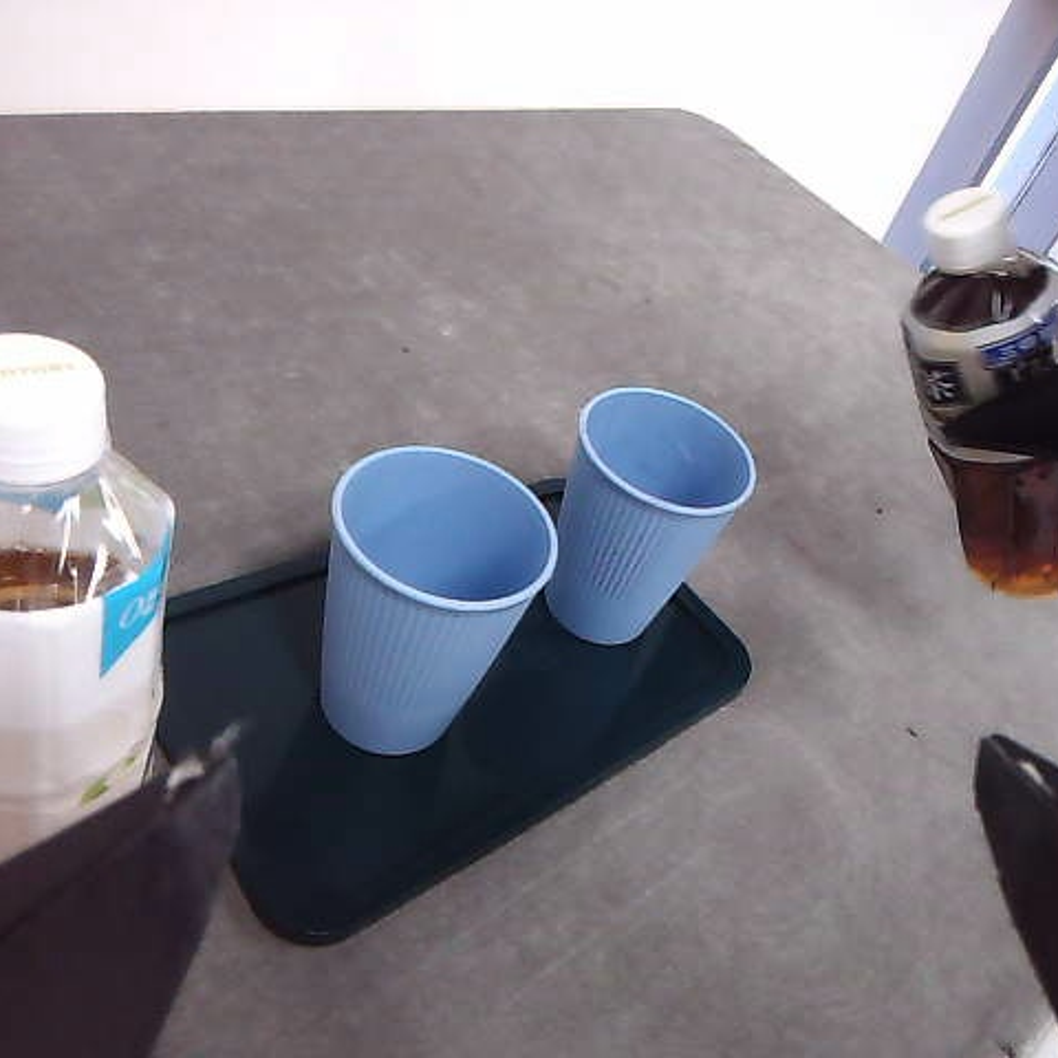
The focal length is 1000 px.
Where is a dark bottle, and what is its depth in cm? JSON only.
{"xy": [986, 314], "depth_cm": 40.6}
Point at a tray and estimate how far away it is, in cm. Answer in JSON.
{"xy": [351, 832], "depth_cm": 38.4}
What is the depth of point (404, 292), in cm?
67.2
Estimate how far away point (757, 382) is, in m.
0.74
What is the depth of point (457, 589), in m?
0.42
